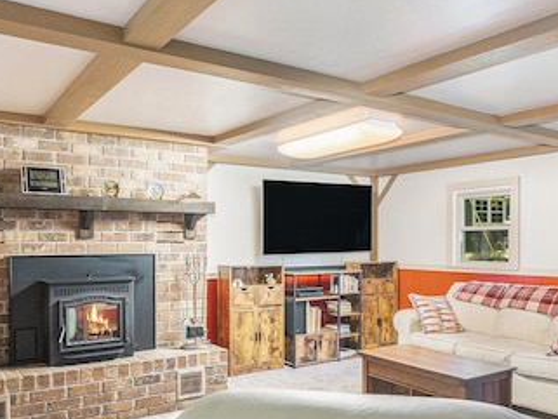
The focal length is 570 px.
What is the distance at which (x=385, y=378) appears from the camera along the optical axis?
13.1 ft

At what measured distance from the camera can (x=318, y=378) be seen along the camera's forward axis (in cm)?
544

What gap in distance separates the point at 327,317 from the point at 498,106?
139 inches

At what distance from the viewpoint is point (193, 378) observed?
471 centimetres

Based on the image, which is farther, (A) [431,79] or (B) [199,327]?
(B) [199,327]

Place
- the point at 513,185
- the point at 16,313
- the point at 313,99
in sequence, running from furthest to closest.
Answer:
the point at 513,185 > the point at 16,313 > the point at 313,99

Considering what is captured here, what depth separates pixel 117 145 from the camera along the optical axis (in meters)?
5.10

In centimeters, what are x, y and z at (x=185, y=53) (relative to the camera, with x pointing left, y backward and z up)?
(40, -280, 70)

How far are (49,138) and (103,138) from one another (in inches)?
15.3

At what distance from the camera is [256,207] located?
6.45 meters

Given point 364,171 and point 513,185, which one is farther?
point 364,171

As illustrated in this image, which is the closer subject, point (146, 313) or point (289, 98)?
point (289, 98)

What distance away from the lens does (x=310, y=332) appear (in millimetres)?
6132

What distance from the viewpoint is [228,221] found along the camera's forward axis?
627 centimetres

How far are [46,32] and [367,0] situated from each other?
4.20 feet

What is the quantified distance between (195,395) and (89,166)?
6.64ft

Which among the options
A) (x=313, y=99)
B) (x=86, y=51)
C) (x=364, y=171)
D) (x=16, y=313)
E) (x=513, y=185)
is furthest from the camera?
(x=364, y=171)

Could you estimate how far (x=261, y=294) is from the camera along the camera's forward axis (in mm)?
5905

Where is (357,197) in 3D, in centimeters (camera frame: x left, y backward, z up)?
(-97, -700, 14)

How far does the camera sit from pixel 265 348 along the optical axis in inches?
231

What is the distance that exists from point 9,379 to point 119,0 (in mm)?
2831

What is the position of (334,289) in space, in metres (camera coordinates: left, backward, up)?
(-0.63, -6.38, -0.90)

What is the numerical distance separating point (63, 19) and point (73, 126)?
2.33 m
